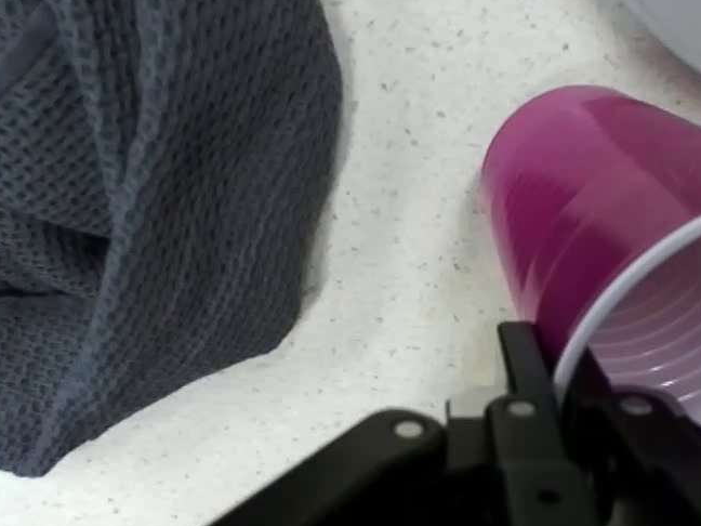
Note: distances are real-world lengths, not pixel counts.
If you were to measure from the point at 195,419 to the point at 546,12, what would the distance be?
212 mm

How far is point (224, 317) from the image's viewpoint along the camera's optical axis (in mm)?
262

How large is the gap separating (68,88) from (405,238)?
128mm

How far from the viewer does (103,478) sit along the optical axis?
35.5 cm

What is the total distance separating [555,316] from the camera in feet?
0.504

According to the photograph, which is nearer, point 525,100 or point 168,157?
point 168,157

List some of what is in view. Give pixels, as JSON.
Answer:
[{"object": "purple cup", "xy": [581, 169]}]

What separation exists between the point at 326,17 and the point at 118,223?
0.085 meters

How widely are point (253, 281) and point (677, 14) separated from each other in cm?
15.7

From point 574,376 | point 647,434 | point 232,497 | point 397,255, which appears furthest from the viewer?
point 232,497

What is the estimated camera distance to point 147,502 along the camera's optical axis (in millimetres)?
361

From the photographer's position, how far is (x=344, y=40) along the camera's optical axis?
25.9 centimetres

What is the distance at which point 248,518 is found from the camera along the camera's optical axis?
99mm

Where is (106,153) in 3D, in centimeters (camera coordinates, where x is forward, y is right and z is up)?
(21.9, -6.6, 3.0)

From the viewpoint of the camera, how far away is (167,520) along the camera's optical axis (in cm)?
36.6

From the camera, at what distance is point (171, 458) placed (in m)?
0.348

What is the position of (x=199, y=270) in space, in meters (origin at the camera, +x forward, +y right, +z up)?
(0.249, -0.047, -0.002)

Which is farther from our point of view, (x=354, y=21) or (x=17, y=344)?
(x=17, y=344)
